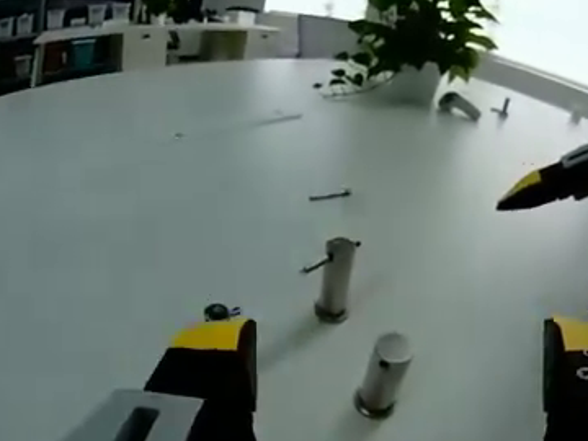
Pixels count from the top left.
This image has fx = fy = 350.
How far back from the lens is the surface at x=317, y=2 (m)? 3.205 metres.
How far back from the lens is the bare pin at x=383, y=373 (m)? 0.158 metres.
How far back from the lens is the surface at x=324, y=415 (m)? 0.187 metres.
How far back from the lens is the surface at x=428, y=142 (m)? 0.604 metres.
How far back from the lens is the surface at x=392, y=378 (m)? 0.160 metres.
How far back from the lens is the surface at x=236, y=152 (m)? 0.489 metres.
